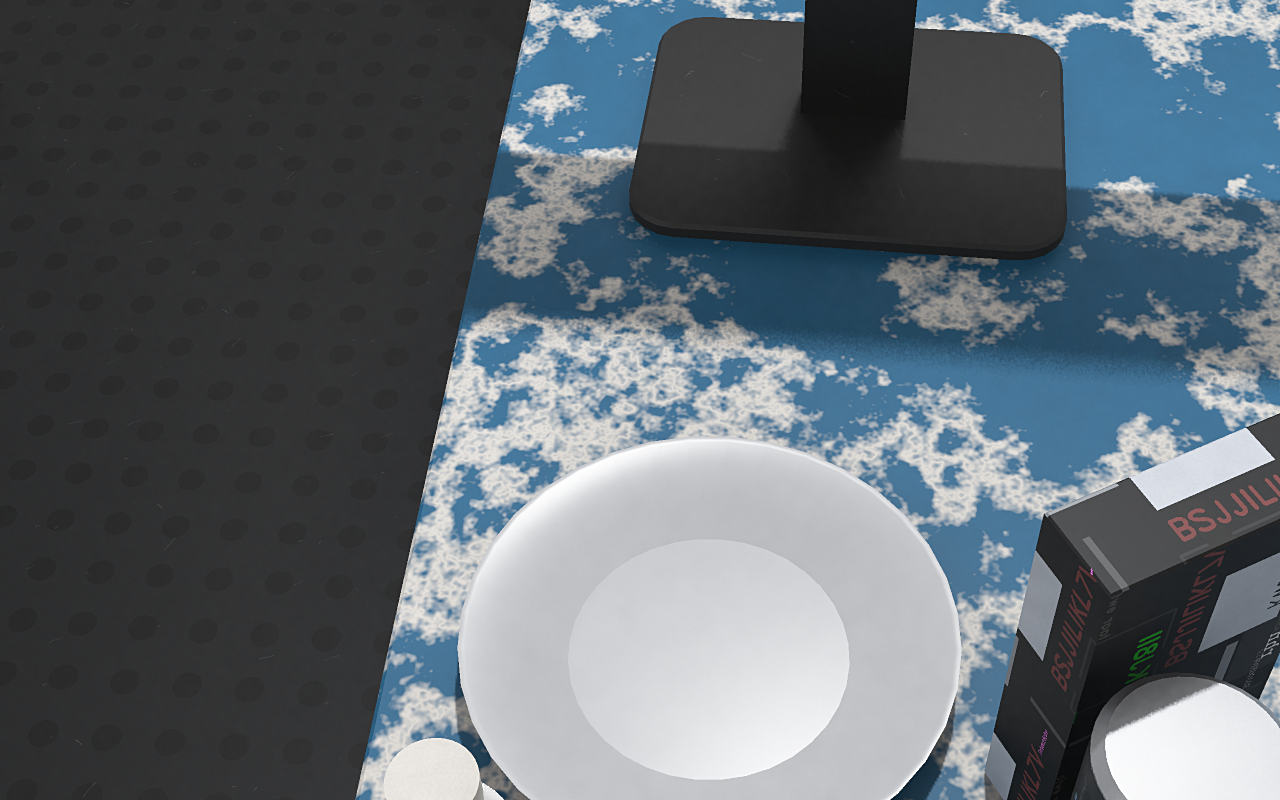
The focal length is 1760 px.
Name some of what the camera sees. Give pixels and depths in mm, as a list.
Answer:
- monitor (854, 135): 918 mm

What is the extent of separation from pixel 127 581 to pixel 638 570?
0.912m

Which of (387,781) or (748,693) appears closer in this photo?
(387,781)

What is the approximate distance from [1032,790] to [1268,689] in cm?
12.6

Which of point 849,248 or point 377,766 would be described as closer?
point 377,766

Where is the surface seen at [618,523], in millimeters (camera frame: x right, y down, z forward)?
(-9, 53, 761)

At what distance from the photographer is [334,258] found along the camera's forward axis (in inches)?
70.59

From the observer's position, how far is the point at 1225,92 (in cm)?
94.4

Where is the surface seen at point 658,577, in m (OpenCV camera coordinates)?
(0.008, 0.076, 0.750)

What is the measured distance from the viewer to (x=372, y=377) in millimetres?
1686

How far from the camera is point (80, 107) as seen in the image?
1963 mm

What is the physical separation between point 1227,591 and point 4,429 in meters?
1.344

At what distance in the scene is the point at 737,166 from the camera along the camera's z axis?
0.906 m

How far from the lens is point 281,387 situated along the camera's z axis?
168.2 centimetres

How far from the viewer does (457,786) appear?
548mm

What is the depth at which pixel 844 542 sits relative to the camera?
2.455ft

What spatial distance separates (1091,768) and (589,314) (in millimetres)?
376

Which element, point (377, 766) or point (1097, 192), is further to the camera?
point (1097, 192)
